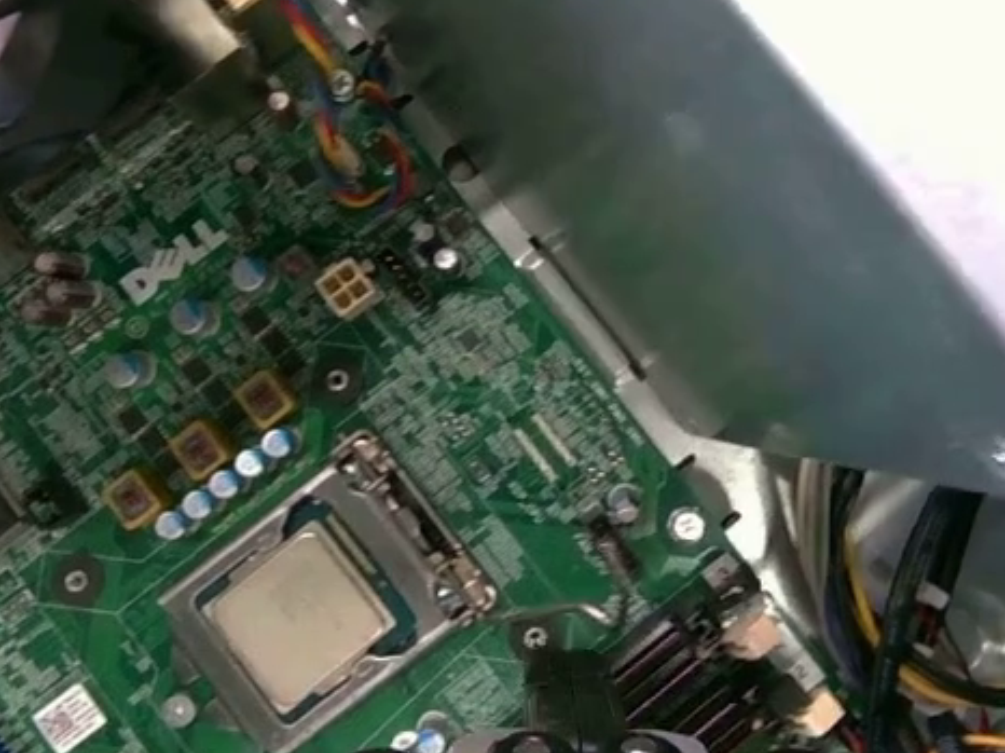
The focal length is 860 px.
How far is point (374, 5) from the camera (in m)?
0.190
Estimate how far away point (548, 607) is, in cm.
19.8
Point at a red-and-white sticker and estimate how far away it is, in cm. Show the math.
Pixel: (70, 717)
Edge pixels: (46, 736), (94, 700)
Span in the image = √((94 - 46)² + (736 - 700)²) = 60 px
Real span ≈ 1.4 cm
Depth = focal length × real span / span in the image = 860 × 1.4 / 60 = 20.1 cm
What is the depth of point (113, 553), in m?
0.196
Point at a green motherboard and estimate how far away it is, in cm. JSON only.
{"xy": [18, 471], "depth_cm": 19.7}
